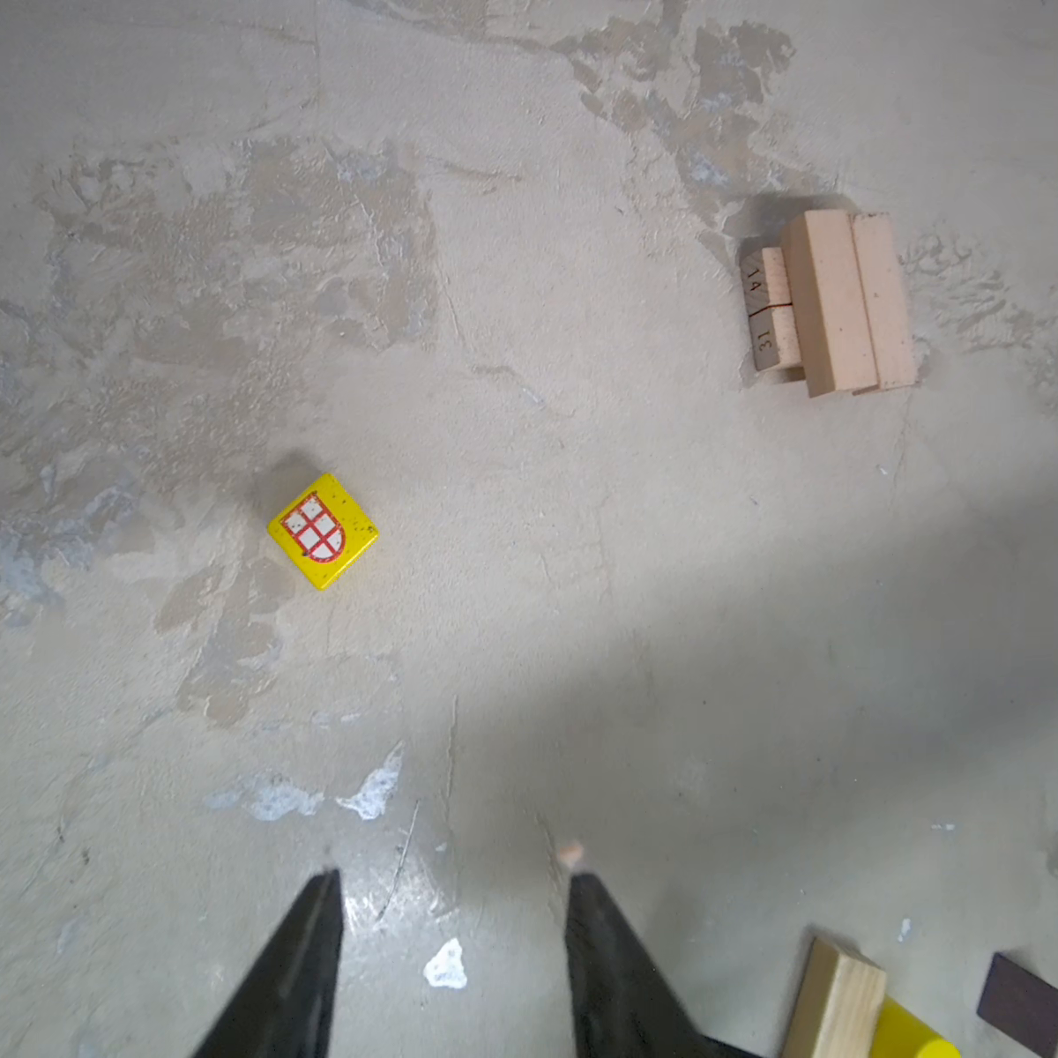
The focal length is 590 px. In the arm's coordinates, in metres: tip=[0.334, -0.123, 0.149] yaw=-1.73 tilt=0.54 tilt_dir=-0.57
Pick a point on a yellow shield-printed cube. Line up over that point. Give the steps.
Yellow shield-printed cube: pixel (324, 529)
Where the gripper would land: (365, 662)
Gap right in the picture ≈ -0.016 m
Gap up in the picture ≈ 0.048 m
Picture right, in the arm's axes = (cos(yaw), sin(yaw)) = (cos(-1.73), sin(-1.73)) = (-0.159, -0.987)
Picture up, in the arm's axes = (-sin(yaw), cos(yaw)) = (0.987, -0.159)
Move = gap right × picture right + gap up × picture up = -0.016 × (-0.159, -0.987) + 0.048 × (0.987, -0.159) = (0.050, 0.008) m
Goal = tip + move = (0.334, -0.123) + (0.050, 0.008) = (0.384, -0.115) m
Distance to move = √(0.050² + 0.008²) = 0.051 m
Lined up before the move (within 0.02 m)? 0.051 ≥ 0.02, so no
